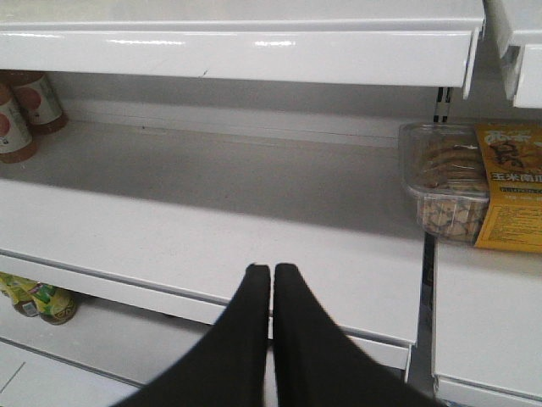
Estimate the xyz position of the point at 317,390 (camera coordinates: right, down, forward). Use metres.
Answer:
(0.006, 0.029, 0.061)

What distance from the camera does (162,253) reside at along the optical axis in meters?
0.537

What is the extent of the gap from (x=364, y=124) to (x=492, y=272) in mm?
298

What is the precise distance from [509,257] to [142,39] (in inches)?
17.07

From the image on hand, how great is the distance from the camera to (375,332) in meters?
0.415

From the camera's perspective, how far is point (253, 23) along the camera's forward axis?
0.863 feet

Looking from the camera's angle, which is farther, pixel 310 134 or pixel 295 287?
pixel 310 134

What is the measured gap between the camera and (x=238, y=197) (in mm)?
614

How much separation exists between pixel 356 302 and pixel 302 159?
287 millimetres

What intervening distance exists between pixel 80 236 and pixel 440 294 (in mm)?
468

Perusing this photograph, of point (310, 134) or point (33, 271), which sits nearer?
point (33, 271)

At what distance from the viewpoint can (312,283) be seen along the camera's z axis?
0.472 m

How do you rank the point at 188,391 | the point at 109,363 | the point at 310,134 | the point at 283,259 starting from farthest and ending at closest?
1. the point at 109,363
2. the point at 310,134
3. the point at 283,259
4. the point at 188,391

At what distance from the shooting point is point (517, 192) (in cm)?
41.9

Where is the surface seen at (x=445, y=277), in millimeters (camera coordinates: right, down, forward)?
(182, 95, 458)

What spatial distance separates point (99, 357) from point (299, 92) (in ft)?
1.968

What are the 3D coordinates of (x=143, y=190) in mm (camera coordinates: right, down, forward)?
(-209, 0, 656)

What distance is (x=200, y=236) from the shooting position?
55.4 centimetres

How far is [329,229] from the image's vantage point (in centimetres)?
54.0

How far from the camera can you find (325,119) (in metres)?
0.682

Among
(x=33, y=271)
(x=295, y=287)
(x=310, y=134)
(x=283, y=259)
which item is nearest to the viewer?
(x=295, y=287)

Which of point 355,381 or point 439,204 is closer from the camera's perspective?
point 355,381

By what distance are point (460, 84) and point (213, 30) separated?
0.154m
